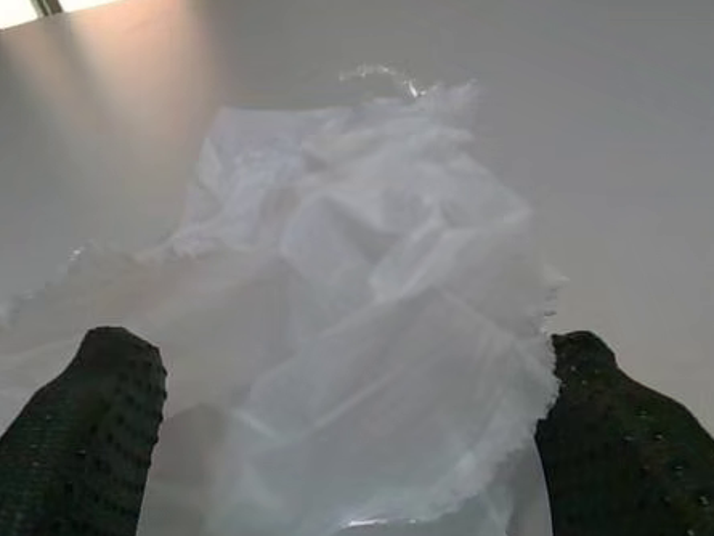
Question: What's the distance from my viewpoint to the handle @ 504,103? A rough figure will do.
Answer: I can't spot any handle.

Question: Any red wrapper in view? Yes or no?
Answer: no

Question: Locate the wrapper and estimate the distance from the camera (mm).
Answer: 336,347, 90 mm

